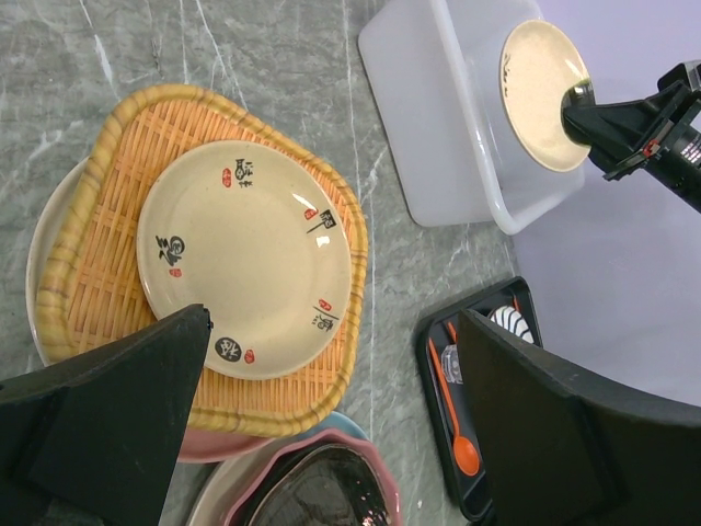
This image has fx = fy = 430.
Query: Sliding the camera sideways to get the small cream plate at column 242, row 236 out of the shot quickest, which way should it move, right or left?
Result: Right.
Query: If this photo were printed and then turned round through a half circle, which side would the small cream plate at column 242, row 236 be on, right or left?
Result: Right.
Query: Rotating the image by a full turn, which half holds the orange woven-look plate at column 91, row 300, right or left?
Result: Left.
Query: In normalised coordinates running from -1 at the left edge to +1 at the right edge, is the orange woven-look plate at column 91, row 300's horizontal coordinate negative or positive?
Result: Negative.
